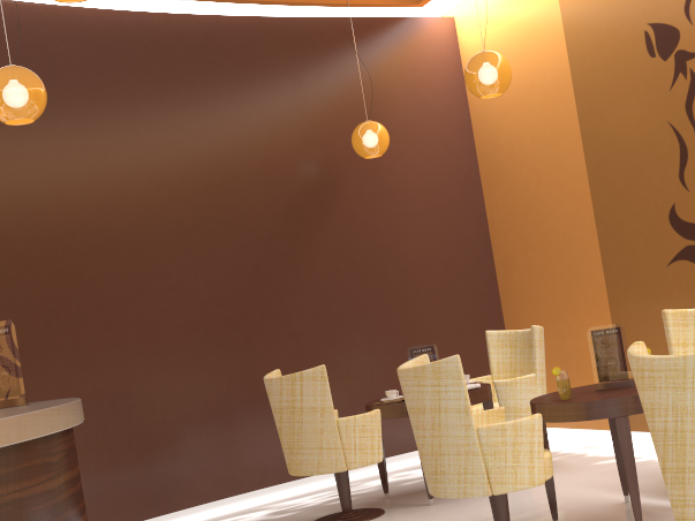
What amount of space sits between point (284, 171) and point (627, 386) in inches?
153

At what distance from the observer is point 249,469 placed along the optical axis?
7.78 m

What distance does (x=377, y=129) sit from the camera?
7.92 m

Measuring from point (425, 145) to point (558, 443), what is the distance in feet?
9.12

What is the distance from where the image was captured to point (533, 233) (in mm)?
8427

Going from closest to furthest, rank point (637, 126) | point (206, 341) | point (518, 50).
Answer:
point (637, 126) < point (206, 341) < point (518, 50)

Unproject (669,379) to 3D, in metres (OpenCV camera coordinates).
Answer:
(0.97, 0.36, 3.02)

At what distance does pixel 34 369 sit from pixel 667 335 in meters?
4.10

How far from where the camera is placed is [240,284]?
26.1 feet

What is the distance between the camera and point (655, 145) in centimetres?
696

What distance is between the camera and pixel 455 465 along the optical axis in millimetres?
4684

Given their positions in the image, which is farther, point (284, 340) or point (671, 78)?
point (284, 340)

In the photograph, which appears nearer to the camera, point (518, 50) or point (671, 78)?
point (671, 78)

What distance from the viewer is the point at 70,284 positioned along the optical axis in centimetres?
718

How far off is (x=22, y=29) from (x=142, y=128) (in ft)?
3.44

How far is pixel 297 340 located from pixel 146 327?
125 centimetres

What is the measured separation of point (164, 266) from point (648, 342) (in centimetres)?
358

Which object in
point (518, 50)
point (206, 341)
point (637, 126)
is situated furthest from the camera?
point (518, 50)

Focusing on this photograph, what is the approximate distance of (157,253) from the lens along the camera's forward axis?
7.62m

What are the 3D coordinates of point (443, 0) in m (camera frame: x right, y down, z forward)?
(0.83, -2.25, 8.92)

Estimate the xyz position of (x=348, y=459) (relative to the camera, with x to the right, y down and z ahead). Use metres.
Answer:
(0.01, 1.22, 6.24)

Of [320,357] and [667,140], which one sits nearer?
[667,140]

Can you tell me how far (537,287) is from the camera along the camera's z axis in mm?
8458
